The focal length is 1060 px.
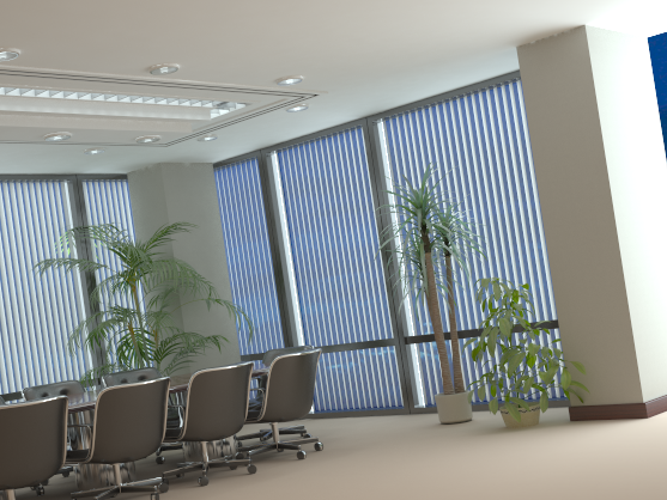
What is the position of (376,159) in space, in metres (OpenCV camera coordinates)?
(0.43, -0.91, 10.76)

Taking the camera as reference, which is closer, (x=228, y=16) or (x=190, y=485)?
(x=228, y=16)

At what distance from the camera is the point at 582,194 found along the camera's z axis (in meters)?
8.42

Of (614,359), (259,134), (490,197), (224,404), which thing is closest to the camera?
(224,404)

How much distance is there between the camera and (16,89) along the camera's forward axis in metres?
7.65

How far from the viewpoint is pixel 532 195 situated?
9.83m

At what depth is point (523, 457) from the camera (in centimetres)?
709

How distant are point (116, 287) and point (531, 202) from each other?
4.43 meters

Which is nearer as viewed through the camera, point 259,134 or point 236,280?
point 259,134

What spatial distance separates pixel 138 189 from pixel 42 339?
2046mm

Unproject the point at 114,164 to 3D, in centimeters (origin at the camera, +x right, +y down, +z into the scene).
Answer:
(-236, -92, 1128)

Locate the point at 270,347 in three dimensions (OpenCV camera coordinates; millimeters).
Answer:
(-730, 1121, 12067)

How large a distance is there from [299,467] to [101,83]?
323 centimetres

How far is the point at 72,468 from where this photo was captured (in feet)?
29.5

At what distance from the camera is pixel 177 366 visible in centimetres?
1161

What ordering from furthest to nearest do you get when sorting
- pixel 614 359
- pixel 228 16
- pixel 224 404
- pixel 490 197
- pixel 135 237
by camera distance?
pixel 135 237, pixel 490 197, pixel 614 359, pixel 224 404, pixel 228 16

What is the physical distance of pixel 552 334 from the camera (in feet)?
32.0

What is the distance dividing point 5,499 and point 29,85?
9.72 feet

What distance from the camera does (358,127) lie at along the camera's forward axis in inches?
433

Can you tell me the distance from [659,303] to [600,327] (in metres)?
0.60

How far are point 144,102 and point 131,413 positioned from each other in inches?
109

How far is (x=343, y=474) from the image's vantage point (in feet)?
24.2

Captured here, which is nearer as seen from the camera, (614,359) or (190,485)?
(190,485)
